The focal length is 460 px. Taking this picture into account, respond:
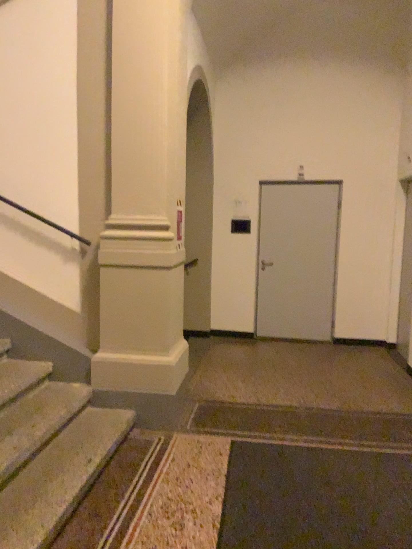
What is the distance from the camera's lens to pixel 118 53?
3168mm

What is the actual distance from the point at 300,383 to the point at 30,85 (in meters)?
3.33

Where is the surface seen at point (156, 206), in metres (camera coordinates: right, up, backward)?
(-0.34, 0.44, -3.20)

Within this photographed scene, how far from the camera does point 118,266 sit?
323 centimetres

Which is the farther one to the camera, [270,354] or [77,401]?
[270,354]

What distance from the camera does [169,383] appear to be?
327 centimetres

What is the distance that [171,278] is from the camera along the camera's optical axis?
319cm

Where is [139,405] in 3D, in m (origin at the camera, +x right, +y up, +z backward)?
(-0.47, -0.97, -3.25)

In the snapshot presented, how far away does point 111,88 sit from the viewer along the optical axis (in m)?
3.20

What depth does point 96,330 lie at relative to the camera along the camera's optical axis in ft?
11.3

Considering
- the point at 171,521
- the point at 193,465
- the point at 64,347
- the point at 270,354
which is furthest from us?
the point at 270,354

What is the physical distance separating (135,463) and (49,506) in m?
0.63

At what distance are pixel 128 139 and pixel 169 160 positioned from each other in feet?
1.08

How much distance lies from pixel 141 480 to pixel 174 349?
0.91m

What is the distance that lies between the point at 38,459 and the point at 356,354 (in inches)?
139

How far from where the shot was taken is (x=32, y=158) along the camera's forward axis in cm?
343

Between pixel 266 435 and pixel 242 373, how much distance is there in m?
1.15

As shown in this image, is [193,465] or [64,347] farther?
[64,347]

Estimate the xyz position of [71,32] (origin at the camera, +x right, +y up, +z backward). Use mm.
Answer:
(-961, 1692, -3270)

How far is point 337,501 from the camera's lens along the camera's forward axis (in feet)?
7.98

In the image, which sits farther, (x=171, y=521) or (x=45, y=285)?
(x=45, y=285)

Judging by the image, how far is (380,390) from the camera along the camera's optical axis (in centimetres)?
409

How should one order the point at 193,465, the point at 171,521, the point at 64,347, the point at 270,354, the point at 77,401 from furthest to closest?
the point at 270,354 → the point at 64,347 → the point at 77,401 → the point at 193,465 → the point at 171,521
